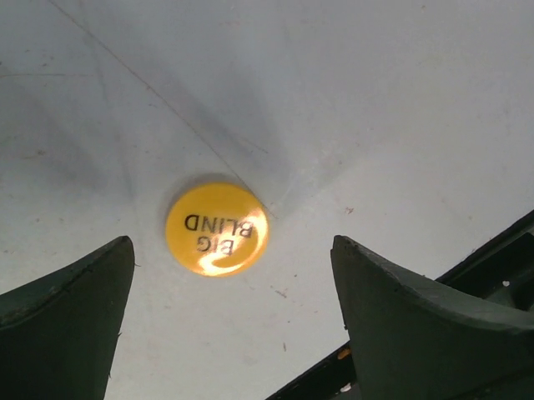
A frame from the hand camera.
Test: the round yellow plastic disc width greater than 2.6 centimeters? -> yes
What's the distance from my viewpoint to the round yellow plastic disc? Answer in cm. -> The photo places the round yellow plastic disc at a depth of 17.0 centimeters.
